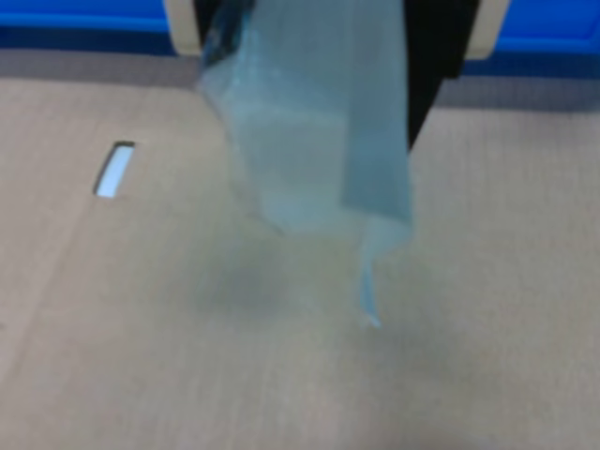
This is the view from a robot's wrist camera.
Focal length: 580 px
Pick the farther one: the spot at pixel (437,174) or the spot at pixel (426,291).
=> spot at pixel (437,174)
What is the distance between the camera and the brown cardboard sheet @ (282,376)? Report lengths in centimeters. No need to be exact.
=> 17
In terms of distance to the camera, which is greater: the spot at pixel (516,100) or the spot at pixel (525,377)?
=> spot at pixel (516,100)
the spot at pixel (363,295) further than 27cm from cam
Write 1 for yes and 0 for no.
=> 0
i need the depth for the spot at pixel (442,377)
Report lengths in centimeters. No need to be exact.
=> 16
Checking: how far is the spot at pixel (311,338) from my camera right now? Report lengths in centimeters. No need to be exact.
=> 17
